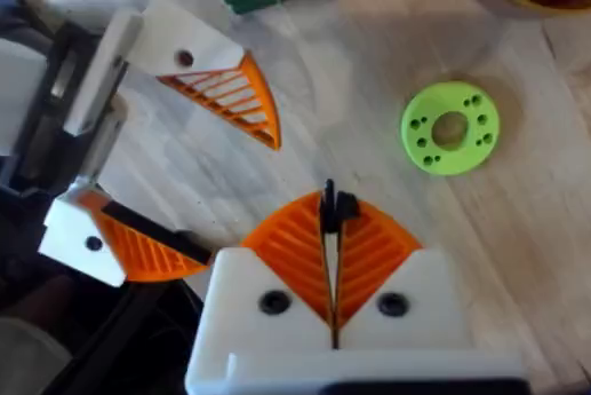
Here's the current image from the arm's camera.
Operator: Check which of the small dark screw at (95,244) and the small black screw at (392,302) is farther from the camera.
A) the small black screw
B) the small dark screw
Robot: B) the small dark screw
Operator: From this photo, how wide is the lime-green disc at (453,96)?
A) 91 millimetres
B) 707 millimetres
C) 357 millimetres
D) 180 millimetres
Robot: A) 91 millimetres
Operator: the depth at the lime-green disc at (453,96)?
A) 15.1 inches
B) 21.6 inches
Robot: A) 15.1 inches
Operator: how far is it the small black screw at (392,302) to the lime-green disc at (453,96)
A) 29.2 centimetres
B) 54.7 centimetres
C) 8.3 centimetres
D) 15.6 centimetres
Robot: A) 29.2 centimetres
